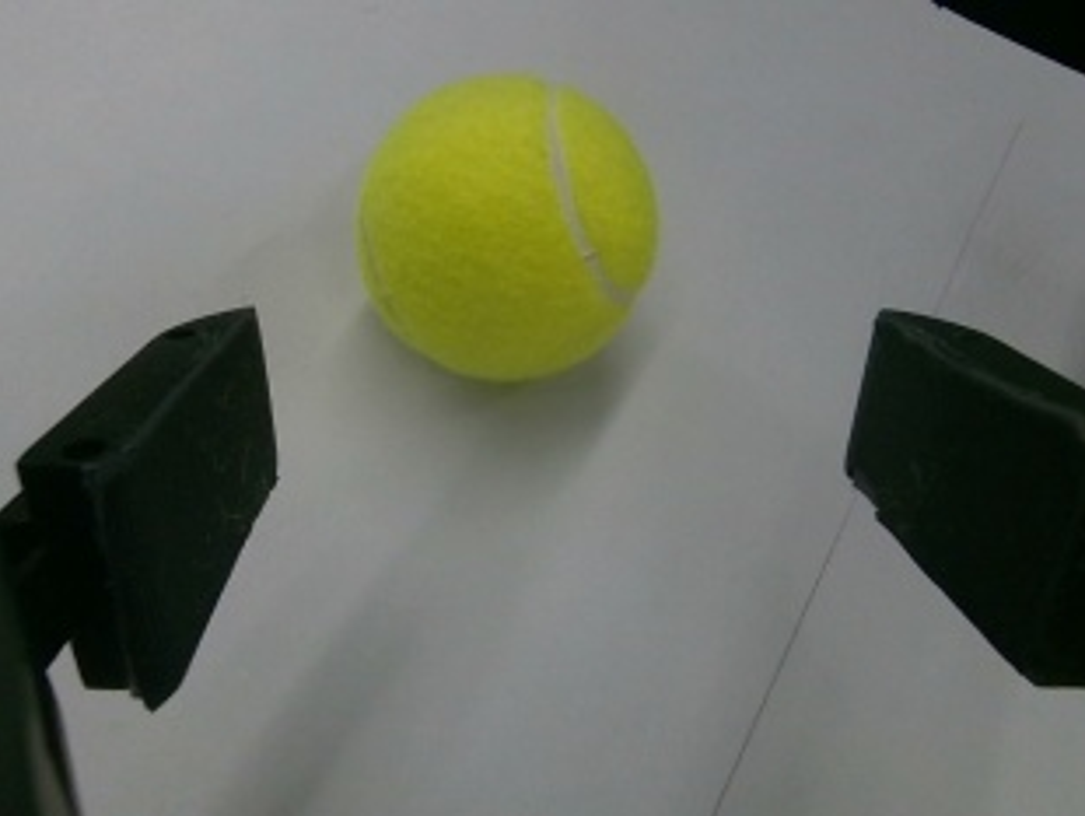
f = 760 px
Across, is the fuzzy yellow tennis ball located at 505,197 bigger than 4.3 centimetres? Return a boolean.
true
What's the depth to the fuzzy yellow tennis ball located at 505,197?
14.3 centimetres
